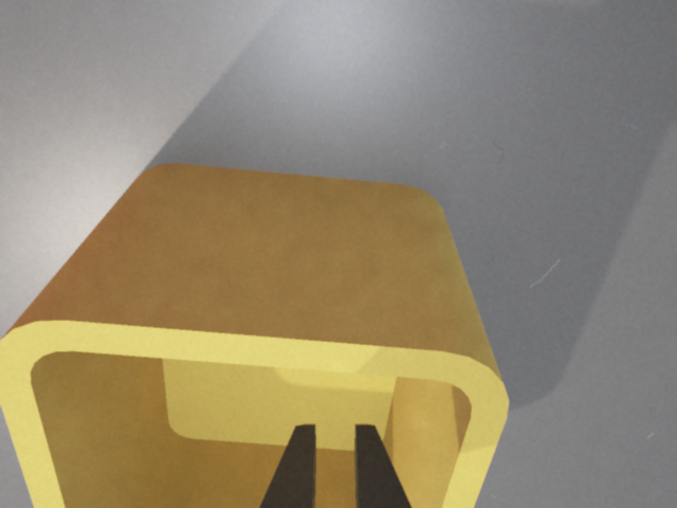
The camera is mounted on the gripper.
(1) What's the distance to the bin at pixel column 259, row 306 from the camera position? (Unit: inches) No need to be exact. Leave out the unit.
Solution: 4
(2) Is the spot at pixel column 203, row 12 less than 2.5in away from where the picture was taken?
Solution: nope
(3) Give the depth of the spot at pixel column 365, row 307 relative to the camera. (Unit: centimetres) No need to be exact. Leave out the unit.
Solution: 11
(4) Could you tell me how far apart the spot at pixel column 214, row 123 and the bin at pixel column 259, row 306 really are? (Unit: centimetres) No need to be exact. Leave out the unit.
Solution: 7
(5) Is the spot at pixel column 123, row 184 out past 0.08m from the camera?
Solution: yep
